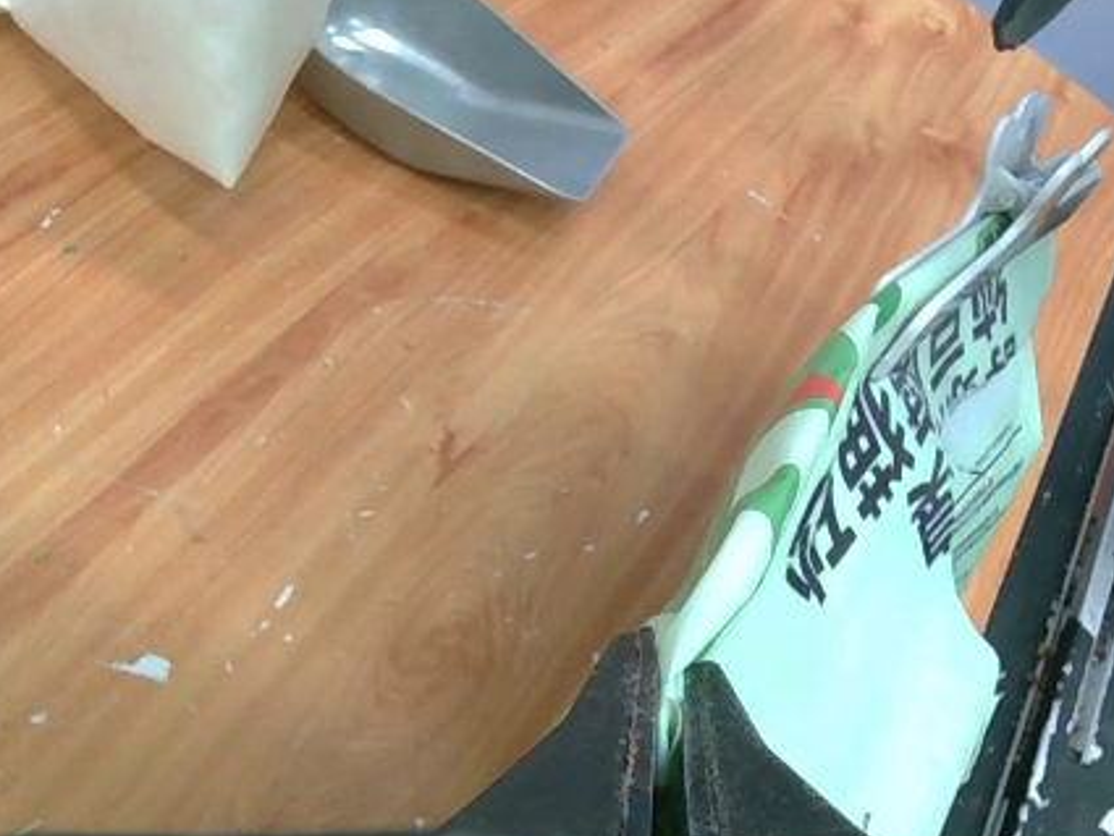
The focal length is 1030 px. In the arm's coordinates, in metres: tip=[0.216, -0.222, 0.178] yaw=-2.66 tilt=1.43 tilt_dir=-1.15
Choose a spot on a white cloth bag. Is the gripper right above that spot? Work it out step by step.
White cloth bag: pixel (184, 11)
Spot straight below the gripper: (671, 671)
Offset right in the picture ≈ -0.118 m
Offset up in the picture ≈ 0.194 m
Picture right, in the arm's axes = (cos(yaw), sin(yaw)) = (cos(-2.66), sin(-2.66)) = (-0.886, -0.463)
Picture up, in the arm's axes = (-sin(yaw), cos(yaw)) = (0.463, -0.886)
Move = offset right * picture right + offset up * picture up = -0.118 * (-0.886, -0.463) + 0.194 * (0.463, -0.886) = (0.194, -0.117) m
Goal = tip + move = (0.216, -0.222) + (0.194, -0.117) = (0.410, -0.339) m
Length of the move = sqrt(0.194^2 + (-0.117)^2) = 0.227 m
Lined up (within 0.02 m)? 0.227 >= 0.02, so no
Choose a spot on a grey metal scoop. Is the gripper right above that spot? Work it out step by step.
Grey metal scoop: pixel (412, 64)
Spot straight below the gripper: (671, 671)
Offset right in the picture ≈ -0.066 m
Offset up in the picture ≈ 0.319 m
Picture right, in the arm's axes = (cos(yaw), sin(yaw)) = (cos(-2.66), sin(-2.66)) = (-0.886, -0.463)
Picture up, in the arm's axes = (-sin(yaw), cos(yaw)) = (0.463, -0.886)
Move = offset right * picture right + offset up * picture up = -0.066 * (-0.886, -0.463) + 0.319 * (0.463, -0.886) = (0.206, -0.252) m
Goal = tip + move = (0.216, -0.222) + (0.206, -0.252) = (0.422, -0.474) m
Length of the move = sqrt(0.206^2 + (-0.252)^2) = 0.325 m
Lined up (within 0.02 m)? 0.325 >= 0.02, so no
